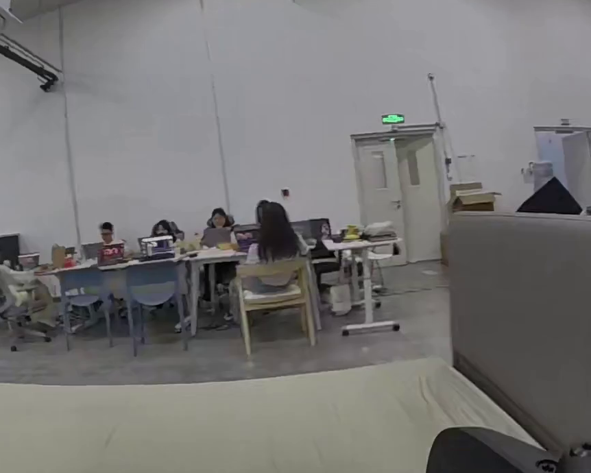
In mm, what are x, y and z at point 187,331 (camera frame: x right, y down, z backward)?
(-1078, 971, -3785)

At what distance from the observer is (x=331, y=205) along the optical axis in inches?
246.40

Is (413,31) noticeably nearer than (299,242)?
No

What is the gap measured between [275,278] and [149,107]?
4320mm

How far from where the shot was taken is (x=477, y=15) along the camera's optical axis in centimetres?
625.9

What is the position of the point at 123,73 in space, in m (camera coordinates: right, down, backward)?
(-2.794, -2.827, -5.826)

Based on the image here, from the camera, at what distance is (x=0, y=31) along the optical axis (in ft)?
9.248

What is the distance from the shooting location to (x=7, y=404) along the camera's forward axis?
108.9 cm

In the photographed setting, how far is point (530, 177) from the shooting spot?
258.67 inches

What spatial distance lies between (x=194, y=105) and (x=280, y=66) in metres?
1.545

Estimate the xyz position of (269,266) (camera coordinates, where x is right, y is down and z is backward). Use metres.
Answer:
(-0.195, 0.223, -2.933)

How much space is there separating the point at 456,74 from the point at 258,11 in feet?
11.759

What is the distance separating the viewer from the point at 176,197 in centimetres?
600.6

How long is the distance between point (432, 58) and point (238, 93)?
344.8cm

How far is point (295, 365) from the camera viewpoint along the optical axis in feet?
8.925

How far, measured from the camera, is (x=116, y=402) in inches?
46.22

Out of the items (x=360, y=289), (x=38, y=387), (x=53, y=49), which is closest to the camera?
(x=38, y=387)

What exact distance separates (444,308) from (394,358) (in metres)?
1.409

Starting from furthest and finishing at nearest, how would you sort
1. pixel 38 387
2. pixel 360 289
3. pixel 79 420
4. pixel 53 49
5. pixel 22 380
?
1. pixel 53 49
2. pixel 360 289
3. pixel 22 380
4. pixel 38 387
5. pixel 79 420

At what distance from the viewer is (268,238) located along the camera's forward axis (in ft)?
9.516

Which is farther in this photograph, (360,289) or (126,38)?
(126,38)

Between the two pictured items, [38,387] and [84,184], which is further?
[84,184]

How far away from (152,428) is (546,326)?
1.079 meters
